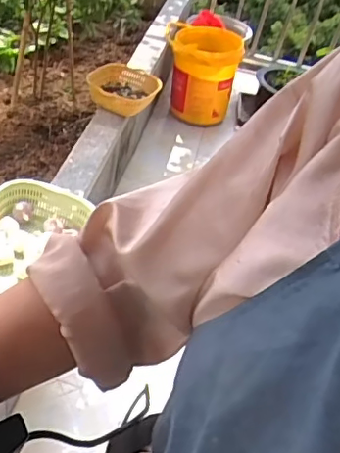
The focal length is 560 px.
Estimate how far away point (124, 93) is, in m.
1.838
